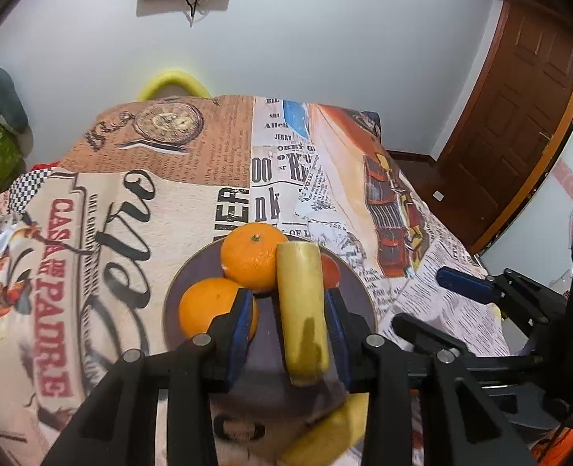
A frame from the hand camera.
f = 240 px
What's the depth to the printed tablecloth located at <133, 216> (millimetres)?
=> Somewhere near 238 mm.
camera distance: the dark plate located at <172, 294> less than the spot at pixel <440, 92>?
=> Yes.
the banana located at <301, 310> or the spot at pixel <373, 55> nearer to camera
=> Should be the banana located at <301, 310>.
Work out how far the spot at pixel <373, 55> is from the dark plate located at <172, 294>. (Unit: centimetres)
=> ~149.7 cm
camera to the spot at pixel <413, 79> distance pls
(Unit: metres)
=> Its depth is about 1.214 m.
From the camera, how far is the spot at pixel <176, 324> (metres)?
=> 0.176 m from the camera.
